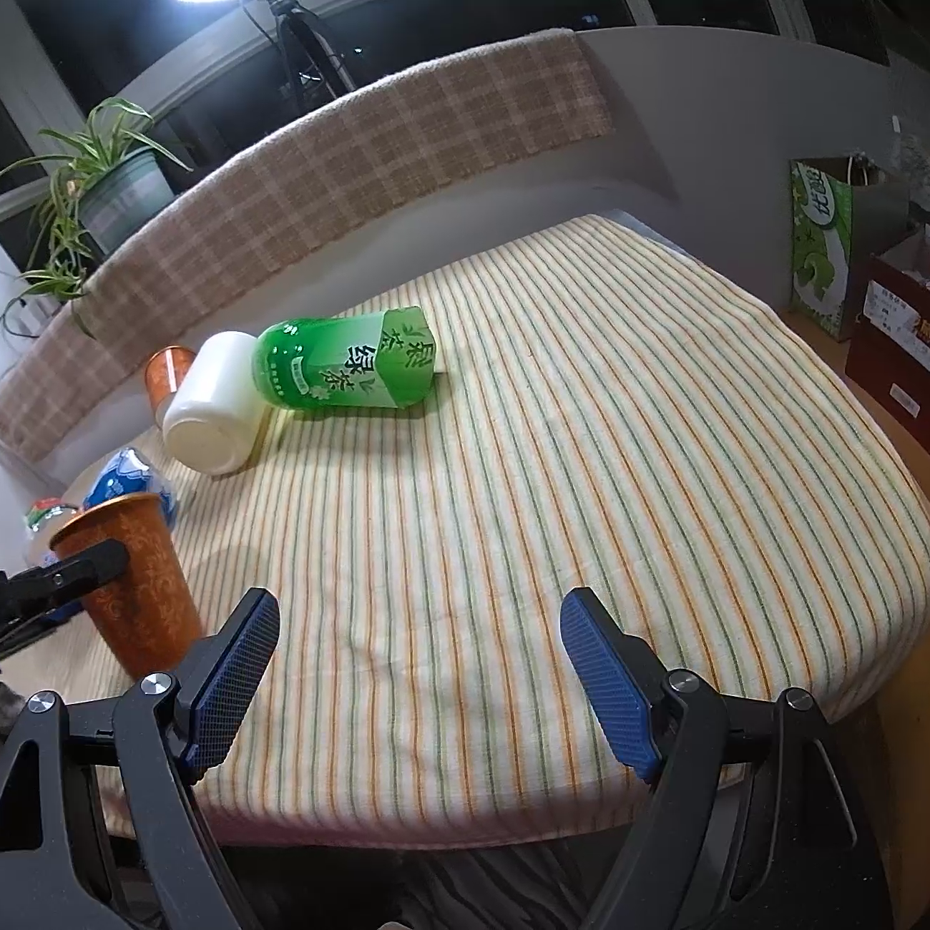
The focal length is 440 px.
Before I pick it up, is the green tea bottle wider than 2.2 cm?
[A] No [B] Yes
Answer:
[B]
How long would a straight line from the green tea bottle at pixel [375, 360] to the striped cloth at pixel [625, 428] be?
[A] 13.1 cm [B] 8.3 cm
Answer:
[A]
Which one's nearer, the green tea bottle or the copper-orange metal cup at pixel [144, 614]?
[A] the copper-orange metal cup [B] the green tea bottle
Answer:
[A]
